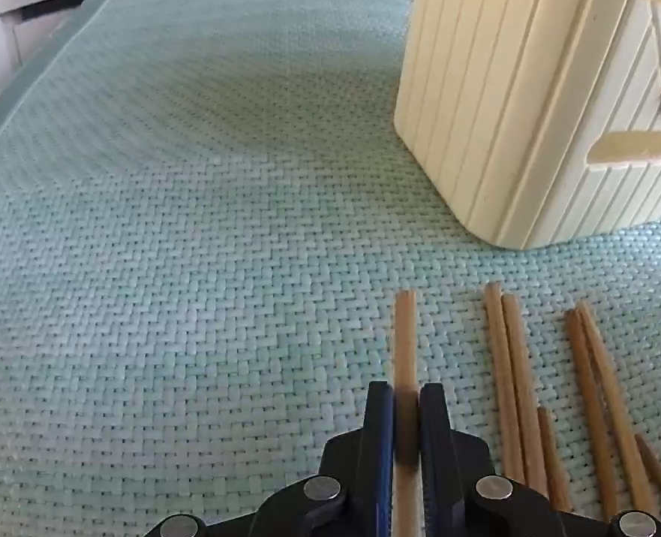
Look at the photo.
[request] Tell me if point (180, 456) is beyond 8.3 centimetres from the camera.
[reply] Yes.
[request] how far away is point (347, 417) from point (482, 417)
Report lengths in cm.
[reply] 4.7 centimetres
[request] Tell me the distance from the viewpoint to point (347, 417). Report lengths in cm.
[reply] 15.0 centimetres.
